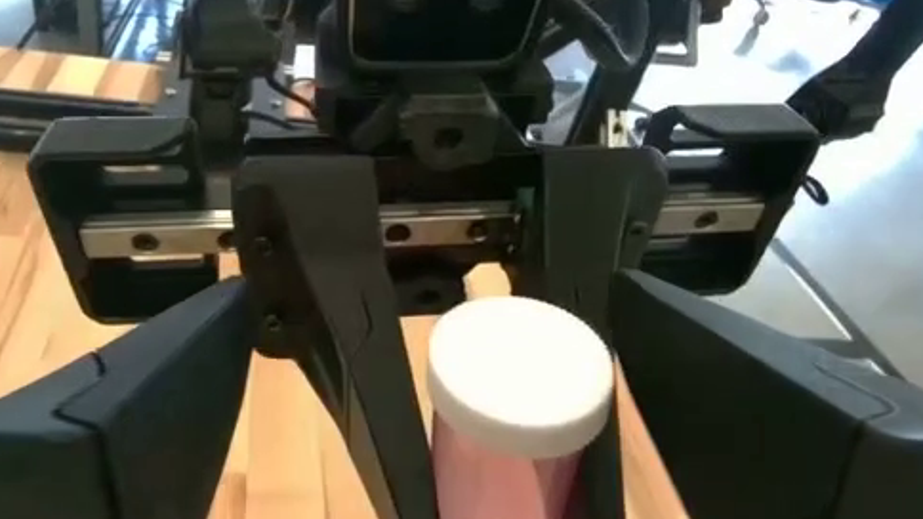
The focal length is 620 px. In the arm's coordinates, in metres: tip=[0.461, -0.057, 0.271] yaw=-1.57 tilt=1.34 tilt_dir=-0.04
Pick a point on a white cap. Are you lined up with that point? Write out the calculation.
White cap: at (517, 357)
Spot straight below the gripper: (423, 325)
Offset right in the picture ~ 0.008 m
Offset up in the picture ~ -0.022 m
Picture right, in the arm's axes = (cos(yaw), sin(yaw)) = (cos(-1.57), sin(-1.57)) = (0.001, -1.000)
Picture up, in the arm's axes = (-sin(yaw), cos(yaw)) = (1.000, 0.001)
Move = offset right * picture right + offset up * picture up = 0.008 * (0.001, -1.000) + (-0.022) * (1.000, 0.001) = (-0.022, -0.008) m
Goal = tip + move = (0.461, -0.057) + (-0.022, -0.008) = (0.439, -0.065) m
Length of the move = sqrt((-0.022)**2 + (-0.008)**2) = 0.023 m
Lined up (within 0.02 m)? 0.023 >= 0.02, so no
